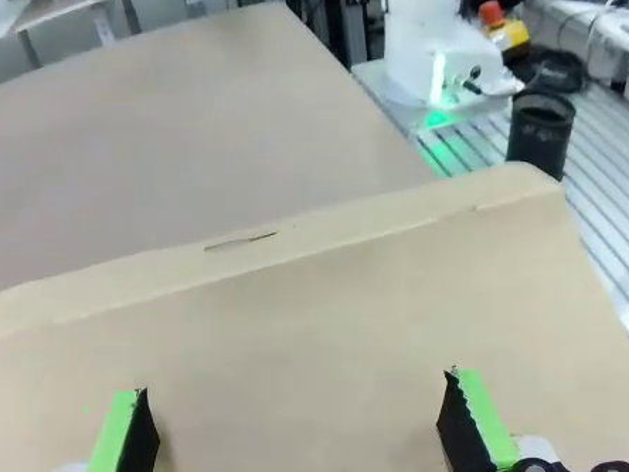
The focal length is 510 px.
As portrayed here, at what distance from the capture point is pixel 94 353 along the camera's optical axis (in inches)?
6.18

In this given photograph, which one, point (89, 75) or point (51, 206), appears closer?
point (51, 206)

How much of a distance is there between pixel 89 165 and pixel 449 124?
1.611 feet

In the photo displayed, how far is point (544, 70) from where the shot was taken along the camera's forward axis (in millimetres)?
791

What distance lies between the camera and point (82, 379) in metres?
0.150

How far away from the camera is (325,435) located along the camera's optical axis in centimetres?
14.2

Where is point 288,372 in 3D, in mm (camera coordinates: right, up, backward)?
(-8, -41, -153)

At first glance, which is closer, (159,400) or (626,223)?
(159,400)

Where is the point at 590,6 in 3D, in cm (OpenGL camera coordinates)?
(52.1, 43.0, -80.1)

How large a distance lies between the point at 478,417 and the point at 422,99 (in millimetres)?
686

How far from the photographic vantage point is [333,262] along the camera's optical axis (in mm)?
174

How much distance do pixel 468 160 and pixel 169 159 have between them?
39.0 centimetres

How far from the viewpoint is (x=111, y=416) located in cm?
11.4

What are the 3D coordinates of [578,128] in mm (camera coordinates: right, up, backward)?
(401, 165, -698)

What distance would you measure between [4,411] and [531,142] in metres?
0.606

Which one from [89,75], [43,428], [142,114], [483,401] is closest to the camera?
[483,401]

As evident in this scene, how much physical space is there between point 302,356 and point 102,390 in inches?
2.57

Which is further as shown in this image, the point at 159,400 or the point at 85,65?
the point at 85,65

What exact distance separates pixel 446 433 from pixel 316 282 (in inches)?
2.57

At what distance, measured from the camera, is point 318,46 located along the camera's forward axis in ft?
2.072

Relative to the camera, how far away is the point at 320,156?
0.450 metres

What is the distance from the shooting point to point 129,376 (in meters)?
0.154

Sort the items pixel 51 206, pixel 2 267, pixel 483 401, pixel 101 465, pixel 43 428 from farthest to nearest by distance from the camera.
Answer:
pixel 51 206 → pixel 2 267 → pixel 43 428 → pixel 483 401 → pixel 101 465
